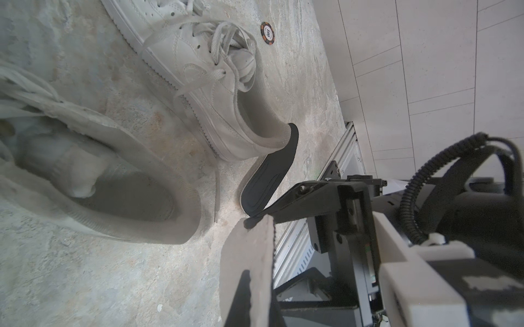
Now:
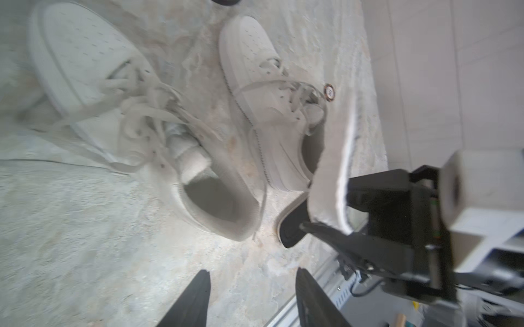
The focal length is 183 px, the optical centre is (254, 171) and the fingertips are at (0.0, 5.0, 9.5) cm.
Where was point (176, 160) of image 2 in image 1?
[51, 170]
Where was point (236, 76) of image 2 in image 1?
[132, 27]
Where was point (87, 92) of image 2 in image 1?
out of view
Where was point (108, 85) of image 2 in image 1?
out of view
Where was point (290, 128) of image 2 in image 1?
[218, 87]
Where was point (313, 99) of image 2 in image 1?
[240, 43]
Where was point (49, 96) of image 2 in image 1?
out of view
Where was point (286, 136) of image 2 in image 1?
[217, 98]
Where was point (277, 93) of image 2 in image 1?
[191, 42]
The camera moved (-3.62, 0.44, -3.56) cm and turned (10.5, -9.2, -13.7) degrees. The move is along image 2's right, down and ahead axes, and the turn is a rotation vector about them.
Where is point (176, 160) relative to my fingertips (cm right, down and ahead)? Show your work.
In image 1: (51, 170)
Lens distortion: small
With the camera's turn undone = (51, 170) rotated by (-10.5, 9.2, 13.7) degrees = (109, 163)
Disparity in x = 109 - 176 = -67 px
Pixels from centre = 109 - 254 = -145 px
Depth = (focal length * move right - pixels from centre * move ahead) / disparity = (183 * (-3.62) - (-145) * (-3.56)) / (-67) = (-662.46 - 516.2) / (-67) = -1178.66 / (-67) = 17.6 cm
Right of the camera = (x - centre x) * depth / focal length = (176 - 254) * 17.6 / 183 = -7.5 cm
Down from the camera = (y - centre y) * depth / focal length = (160 - 171) * 17.6 / 183 = -1.1 cm
Offset = (right, down, depth) - fingertips = (-7.5, -1.1, 17.6) - (0.0, 5.0, 9.5) = (-7.5, -6.1, 8.1) cm
Would closing now pinch that exact spot? no
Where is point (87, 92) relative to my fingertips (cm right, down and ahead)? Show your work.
In image 1: out of view, so can't triangulate
Estimated depth ~ 16.6 cm
Right of the camera ~ -15.1 cm
Down from the camera ~ -6.8 cm
Offset = (right, down, depth) - fingertips = (-15.1, -6.8, 16.6) - (0.0, 5.0, 9.5) = (-15.1, -11.8, 7.1) cm
Would closing now pinch that exact spot? no
